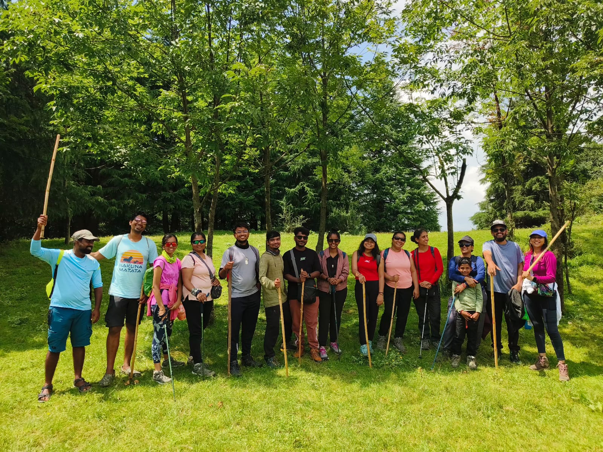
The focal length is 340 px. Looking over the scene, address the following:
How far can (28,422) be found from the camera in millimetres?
4023

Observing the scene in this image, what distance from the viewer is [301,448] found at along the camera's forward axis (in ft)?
12.2

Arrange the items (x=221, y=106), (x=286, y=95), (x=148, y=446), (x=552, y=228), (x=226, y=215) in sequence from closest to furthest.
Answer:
1. (x=148, y=446)
2. (x=221, y=106)
3. (x=286, y=95)
4. (x=552, y=228)
5. (x=226, y=215)

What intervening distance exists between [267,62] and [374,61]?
2.56m

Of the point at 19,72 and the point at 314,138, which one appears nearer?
the point at 314,138

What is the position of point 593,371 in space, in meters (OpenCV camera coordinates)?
(4.89, 2.44, 5.78)

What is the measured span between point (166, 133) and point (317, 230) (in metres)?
18.2

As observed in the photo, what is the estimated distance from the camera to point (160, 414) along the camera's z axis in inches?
168

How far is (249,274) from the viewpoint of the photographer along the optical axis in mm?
5559

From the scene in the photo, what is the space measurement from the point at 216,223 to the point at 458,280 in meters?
26.0

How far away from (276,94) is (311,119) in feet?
3.22

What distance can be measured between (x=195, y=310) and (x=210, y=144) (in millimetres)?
2804

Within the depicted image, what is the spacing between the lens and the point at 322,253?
6.34 metres

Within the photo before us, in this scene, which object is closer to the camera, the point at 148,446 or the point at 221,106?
the point at 148,446

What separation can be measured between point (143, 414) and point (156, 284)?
1659mm

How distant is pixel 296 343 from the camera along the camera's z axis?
21.0ft

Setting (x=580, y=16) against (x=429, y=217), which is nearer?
(x=580, y=16)

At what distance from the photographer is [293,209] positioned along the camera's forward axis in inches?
990

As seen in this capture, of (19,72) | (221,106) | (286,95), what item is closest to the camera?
(221,106)

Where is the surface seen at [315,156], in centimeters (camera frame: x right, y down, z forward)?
(100, -507, 2514)

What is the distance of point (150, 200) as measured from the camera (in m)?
22.2

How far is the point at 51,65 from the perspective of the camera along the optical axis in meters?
6.11

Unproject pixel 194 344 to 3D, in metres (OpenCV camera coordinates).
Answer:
(-1.68, 1.86, 5.41)
